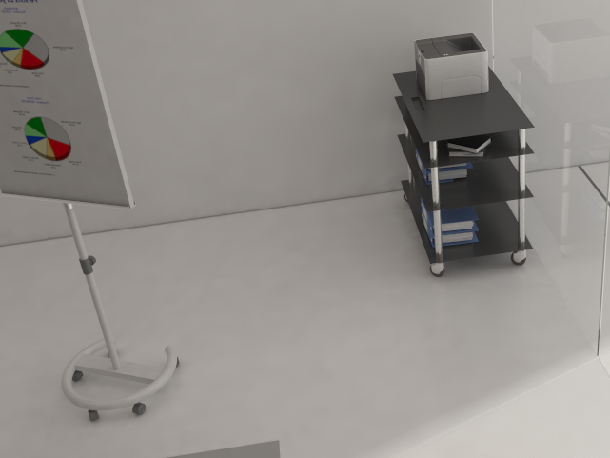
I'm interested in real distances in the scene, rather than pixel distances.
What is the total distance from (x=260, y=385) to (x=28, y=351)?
52.0 inches

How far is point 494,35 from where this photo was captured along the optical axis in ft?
16.3

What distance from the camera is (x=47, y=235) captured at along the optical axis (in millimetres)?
5526

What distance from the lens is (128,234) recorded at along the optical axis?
5.46m

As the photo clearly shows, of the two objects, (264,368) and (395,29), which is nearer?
(264,368)

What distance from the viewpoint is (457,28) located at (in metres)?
4.99

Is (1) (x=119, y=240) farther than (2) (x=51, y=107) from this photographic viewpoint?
Yes

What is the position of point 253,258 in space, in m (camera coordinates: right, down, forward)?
(-0.30, 0.17, 5.03)

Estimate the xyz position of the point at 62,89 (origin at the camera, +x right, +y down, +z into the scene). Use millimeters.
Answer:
(-939, -540, 3335)

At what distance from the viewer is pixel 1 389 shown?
4.28 m

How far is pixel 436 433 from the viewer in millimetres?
3623

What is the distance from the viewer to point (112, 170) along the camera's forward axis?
3.45m

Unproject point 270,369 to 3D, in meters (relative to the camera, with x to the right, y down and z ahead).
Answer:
(-0.16, 0.68, 4.13)

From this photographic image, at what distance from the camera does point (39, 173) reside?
363 cm

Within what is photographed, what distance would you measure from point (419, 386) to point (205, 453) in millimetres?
1006

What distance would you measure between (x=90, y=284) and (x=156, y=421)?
695 mm

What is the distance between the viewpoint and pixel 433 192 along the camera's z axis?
434 cm

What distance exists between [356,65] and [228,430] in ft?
7.74

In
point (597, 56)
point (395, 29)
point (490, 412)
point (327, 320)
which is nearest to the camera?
point (597, 56)

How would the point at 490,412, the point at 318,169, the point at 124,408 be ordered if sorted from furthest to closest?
the point at 318,169 → the point at 124,408 → the point at 490,412

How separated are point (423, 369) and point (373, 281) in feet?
2.62

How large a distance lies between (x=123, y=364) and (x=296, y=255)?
1277 mm

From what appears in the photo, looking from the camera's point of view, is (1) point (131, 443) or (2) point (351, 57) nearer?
(1) point (131, 443)
